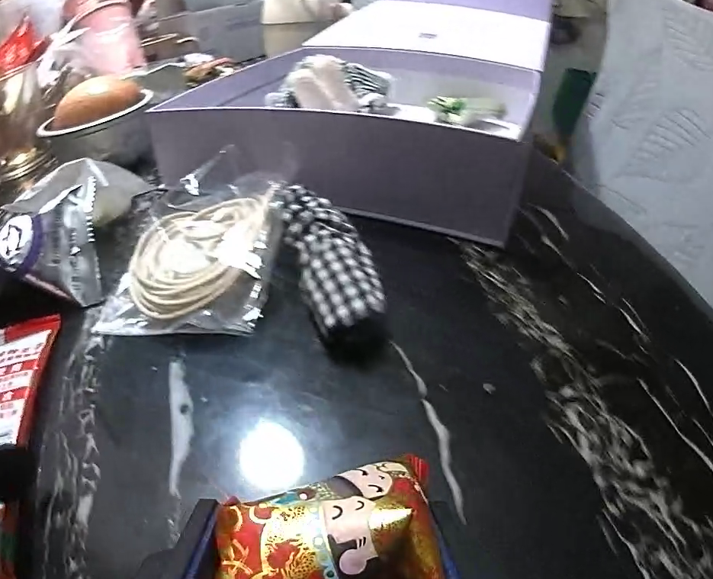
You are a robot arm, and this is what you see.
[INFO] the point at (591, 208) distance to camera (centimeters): 27.6
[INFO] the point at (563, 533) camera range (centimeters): 11.6
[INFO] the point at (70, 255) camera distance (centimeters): 20.0
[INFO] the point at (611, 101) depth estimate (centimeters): 51.1
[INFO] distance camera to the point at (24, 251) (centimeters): 18.1
